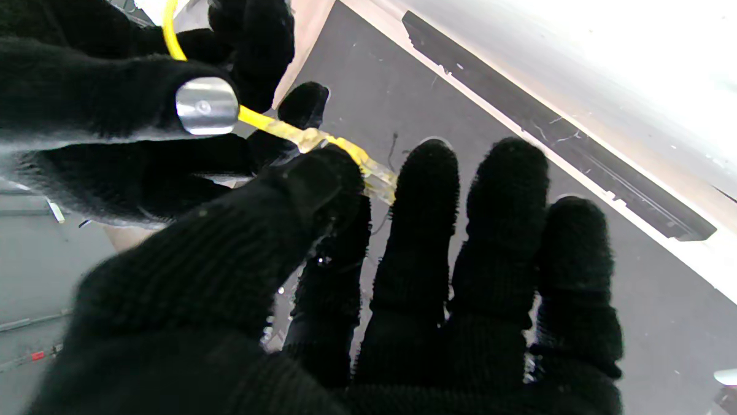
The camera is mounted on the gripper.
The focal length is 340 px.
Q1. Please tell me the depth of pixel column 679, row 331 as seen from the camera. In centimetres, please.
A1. 47.0 centimetres

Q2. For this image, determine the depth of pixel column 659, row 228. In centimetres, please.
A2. 47.2 centimetres

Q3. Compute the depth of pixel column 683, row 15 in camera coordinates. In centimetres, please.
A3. 18.6 centimetres

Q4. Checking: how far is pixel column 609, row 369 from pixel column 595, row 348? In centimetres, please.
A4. 0.7 centimetres

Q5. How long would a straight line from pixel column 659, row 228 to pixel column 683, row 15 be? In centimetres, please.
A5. 39.9 centimetres

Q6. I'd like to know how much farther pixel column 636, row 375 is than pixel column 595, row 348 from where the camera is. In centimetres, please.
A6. 40.4 centimetres

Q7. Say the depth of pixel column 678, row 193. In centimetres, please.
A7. 45.8 centimetres

